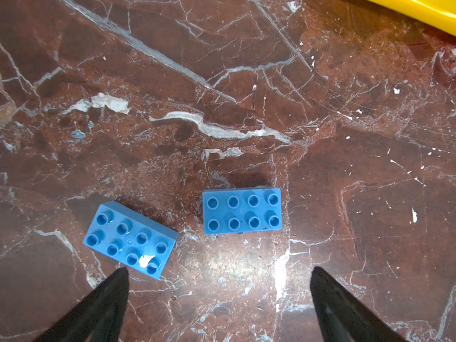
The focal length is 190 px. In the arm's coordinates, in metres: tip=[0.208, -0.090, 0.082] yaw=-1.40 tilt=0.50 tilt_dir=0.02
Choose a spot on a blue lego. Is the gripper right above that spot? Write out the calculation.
Blue lego: at (129, 238)
Where the gripper would land: (210, 233)
Error right in the picture ≈ -0.063 m
Error up in the picture ≈ 0.004 m
Picture right, in the arm's axes = (cos(yaw), sin(yaw)) = (cos(-1.40), sin(-1.40)) = (0.170, -0.985)
Picture up, in the arm's axes = (-sin(yaw), cos(yaw)) = (0.985, 0.170)
Move = error right × picture right + error up × picture up = -0.063 × (0.170, -0.985) + 0.004 × (0.985, 0.170) = (-0.007, 0.063) m
Target = tip + move = (0.208, -0.090) + (-0.007, 0.063) = (0.201, -0.027) m
Length of the move = √((-0.007)² + 0.063²) = 0.063 m
Lined up (within 0.02 m)? 0.063 ≥ 0.02, so no
